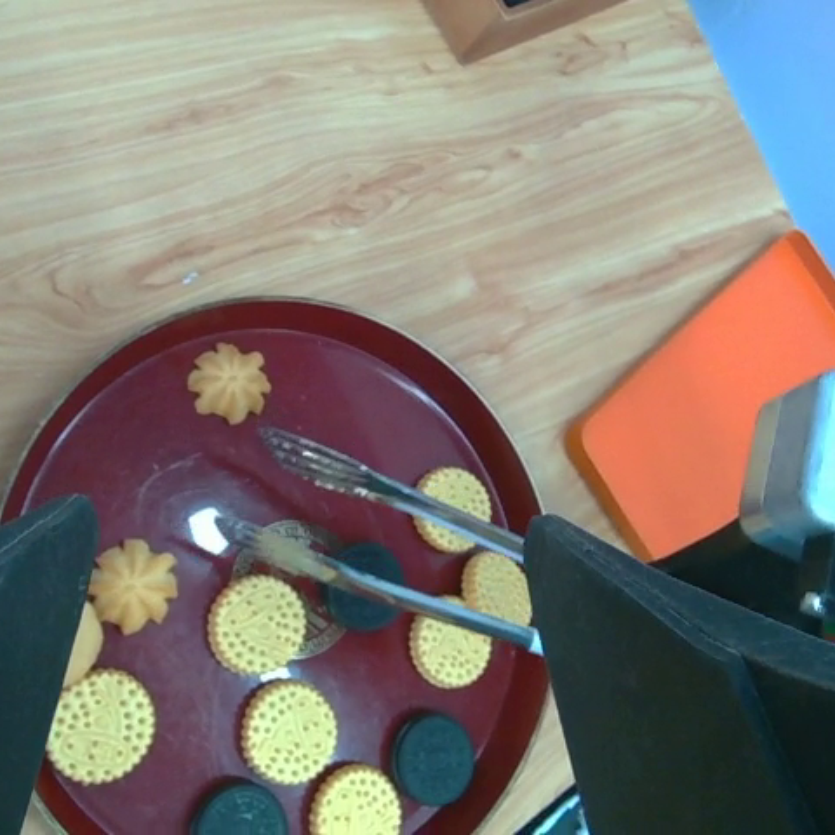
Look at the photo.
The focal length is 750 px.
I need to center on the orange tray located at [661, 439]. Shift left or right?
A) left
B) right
B)

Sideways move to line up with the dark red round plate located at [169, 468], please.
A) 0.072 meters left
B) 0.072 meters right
A)

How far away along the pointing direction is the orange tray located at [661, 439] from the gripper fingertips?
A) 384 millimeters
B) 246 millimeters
B)

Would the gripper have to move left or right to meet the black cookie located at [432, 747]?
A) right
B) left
A)

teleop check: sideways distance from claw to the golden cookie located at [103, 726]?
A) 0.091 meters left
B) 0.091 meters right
A)

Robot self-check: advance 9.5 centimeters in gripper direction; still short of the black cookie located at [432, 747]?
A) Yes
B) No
B)

